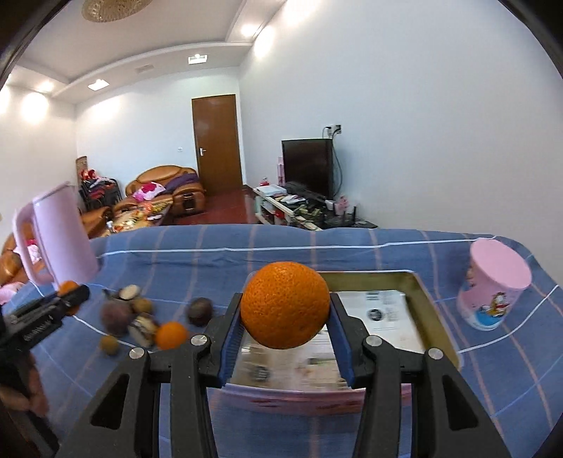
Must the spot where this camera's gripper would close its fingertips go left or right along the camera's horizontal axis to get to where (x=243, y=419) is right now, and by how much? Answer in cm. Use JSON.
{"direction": "left", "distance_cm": 3.5}

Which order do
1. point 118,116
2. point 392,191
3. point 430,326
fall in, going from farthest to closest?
1. point 118,116
2. point 392,191
3. point 430,326

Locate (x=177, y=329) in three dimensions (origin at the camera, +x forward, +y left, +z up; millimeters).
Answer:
(199, 114, -93)

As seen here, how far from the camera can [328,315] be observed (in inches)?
4.00

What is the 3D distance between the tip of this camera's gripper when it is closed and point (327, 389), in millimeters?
105

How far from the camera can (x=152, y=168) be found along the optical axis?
3306mm

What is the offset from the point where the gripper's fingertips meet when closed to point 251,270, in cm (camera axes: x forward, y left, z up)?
(17.1, 4.6, -0.3)

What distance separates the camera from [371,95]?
1035mm

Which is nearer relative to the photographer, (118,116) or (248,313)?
(248,313)

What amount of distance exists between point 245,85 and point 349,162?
10.179ft

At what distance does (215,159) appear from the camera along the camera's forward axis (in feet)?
12.835

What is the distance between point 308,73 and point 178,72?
324.9 cm

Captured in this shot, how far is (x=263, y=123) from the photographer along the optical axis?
273.8cm

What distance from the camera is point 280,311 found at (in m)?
0.091

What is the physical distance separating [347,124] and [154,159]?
365.9 centimetres

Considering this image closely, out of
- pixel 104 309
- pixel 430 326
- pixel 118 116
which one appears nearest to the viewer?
pixel 430 326

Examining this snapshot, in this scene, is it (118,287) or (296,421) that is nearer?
(296,421)

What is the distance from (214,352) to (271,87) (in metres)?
2.965

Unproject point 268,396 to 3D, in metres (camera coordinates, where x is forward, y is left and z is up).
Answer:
(0.123, 0.011, -0.108)

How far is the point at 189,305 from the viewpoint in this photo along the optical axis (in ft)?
0.796

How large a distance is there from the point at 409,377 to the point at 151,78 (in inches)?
195.78

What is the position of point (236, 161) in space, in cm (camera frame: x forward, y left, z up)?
(408.6, 96.1, 163.5)

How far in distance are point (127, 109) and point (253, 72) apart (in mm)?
2547

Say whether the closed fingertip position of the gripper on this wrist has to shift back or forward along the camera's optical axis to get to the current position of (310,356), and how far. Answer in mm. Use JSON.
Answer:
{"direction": "forward", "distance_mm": 64}

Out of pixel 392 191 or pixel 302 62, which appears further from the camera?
pixel 302 62

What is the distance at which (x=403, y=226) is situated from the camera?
1.113 m

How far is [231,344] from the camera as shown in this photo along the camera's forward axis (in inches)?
3.23
